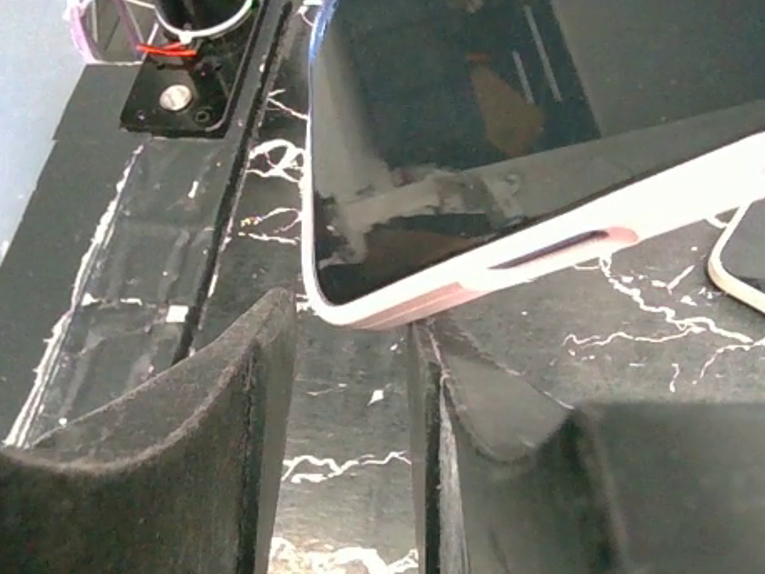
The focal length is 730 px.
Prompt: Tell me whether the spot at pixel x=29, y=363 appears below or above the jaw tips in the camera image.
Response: below

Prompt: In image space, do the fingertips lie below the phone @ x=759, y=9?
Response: yes

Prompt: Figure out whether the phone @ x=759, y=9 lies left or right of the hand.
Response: right

